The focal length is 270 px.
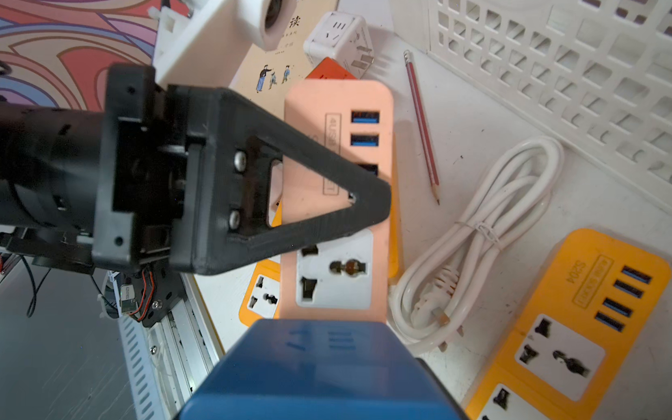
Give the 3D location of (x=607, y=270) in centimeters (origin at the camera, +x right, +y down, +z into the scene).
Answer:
(17.2, 3.6, 18.5)

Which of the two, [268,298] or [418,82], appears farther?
[418,82]

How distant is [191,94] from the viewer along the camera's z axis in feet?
0.35

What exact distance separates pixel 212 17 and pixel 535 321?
24.9cm

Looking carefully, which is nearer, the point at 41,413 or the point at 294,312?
the point at 294,312

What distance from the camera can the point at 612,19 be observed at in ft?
0.52

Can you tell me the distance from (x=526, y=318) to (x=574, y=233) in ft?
0.20

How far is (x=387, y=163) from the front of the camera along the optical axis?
13.7 centimetres

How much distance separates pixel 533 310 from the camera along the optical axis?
190 mm

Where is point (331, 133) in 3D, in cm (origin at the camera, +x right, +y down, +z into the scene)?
(-0.3, -3.5, 13.8)

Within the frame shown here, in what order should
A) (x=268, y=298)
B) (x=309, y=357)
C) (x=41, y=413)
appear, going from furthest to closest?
(x=41, y=413) → (x=268, y=298) → (x=309, y=357)

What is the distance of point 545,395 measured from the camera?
0.576ft

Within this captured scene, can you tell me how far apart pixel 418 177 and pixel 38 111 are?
27.2 cm

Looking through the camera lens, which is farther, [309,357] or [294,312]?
[294,312]

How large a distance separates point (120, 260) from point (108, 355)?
38.5 cm

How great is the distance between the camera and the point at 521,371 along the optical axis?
0.600 ft

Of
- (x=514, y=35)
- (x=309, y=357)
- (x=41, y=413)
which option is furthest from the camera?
(x=41, y=413)

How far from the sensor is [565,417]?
17.0cm

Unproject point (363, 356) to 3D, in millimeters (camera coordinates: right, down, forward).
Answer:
(8, 40, 79)

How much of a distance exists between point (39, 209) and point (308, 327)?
0.13m

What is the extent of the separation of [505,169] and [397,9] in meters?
0.21

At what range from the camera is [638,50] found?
6.14 inches

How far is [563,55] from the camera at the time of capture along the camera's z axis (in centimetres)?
19.6
